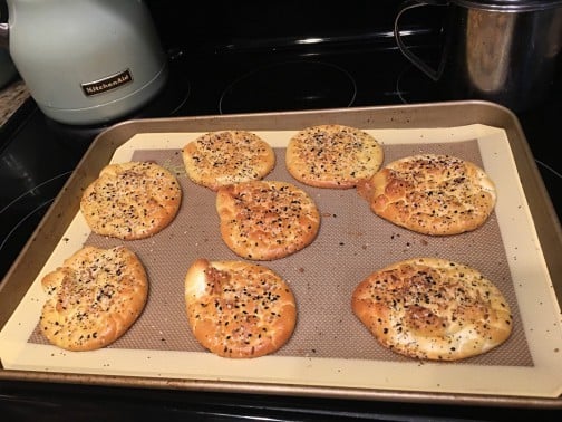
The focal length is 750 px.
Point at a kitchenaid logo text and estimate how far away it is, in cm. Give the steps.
Location: (107, 84)
Endpoints: (84, 92), (132, 76)
Size in the image = sqrt((132 - 84)^2 + (92 - 76)^2) = 51 px
Physical size: about 5.3 cm
Depth = focal length * physical size / size in the image = 750 * 5.3 / 51 = 77.9 cm
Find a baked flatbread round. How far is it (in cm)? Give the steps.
Location: (433, 309)
Endpoints: (352, 297), (512, 322)
Size in the image = sqrt((512 - 352)^2 + (322 - 297)^2) = 162 px
Physical size: about 13.6 cm
Depth = focal length * physical size / size in the image = 750 * 13.6 / 162 = 63.0 cm
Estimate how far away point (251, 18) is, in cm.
91.6
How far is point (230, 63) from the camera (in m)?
0.93
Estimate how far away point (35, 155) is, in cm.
83.5
